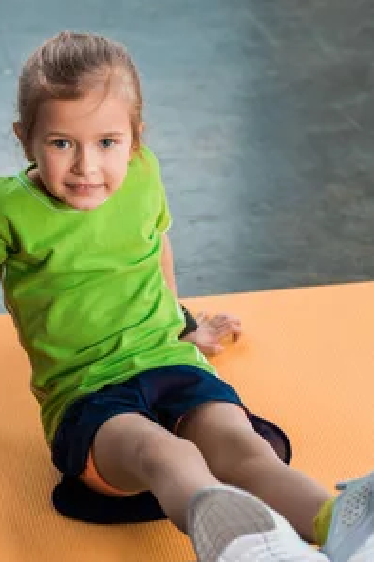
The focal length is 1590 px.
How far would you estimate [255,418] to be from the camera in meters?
2.49

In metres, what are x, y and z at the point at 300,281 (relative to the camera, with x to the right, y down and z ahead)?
(0.22, 0.00, 3.09)

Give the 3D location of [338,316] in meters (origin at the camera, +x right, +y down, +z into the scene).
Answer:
(0.28, 0.06, 2.92)

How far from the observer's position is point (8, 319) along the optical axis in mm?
2897

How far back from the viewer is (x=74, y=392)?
2.37m

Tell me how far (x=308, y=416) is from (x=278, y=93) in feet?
4.63

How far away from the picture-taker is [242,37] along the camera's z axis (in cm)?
414

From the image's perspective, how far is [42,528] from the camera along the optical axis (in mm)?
2364

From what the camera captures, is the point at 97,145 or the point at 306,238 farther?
the point at 306,238

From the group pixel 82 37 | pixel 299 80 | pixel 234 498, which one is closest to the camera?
pixel 234 498

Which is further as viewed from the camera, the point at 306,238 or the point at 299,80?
the point at 299,80

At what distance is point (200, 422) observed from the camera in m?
2.35

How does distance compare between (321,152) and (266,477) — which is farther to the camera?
(321,152)

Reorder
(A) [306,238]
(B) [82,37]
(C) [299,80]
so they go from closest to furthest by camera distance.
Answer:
(B) [82,37] → (A) [306,238] → (C) [299,80]

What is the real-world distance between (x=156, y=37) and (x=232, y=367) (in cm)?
162

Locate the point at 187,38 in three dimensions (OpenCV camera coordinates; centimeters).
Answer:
(0, -63, 413)

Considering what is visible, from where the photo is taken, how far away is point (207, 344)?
2.73m

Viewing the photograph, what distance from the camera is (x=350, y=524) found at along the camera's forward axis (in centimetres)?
195

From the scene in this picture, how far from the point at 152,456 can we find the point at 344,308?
2.82 ft

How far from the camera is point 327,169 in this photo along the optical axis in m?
3.52

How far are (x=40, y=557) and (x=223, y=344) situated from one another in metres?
0.64

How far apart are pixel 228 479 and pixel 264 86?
181cm

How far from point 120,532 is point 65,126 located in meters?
0.61
